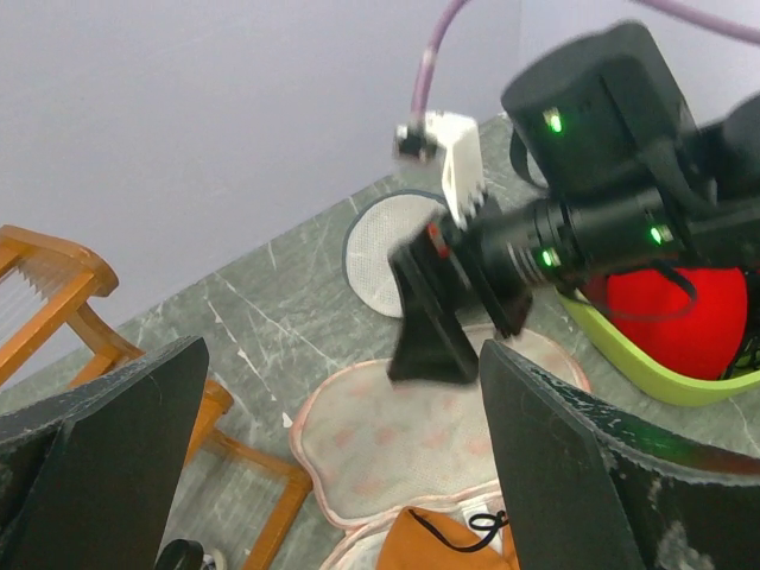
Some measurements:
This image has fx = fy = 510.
how far in front of the tool tip is the green basket at (669,382), along the approach
[millimetres] Reply in plain English.
144 mm along the approach axis.
need to line the fingers up with the green basket at (669,382), which way, left or right? Reply in plain English.
My answer: right.
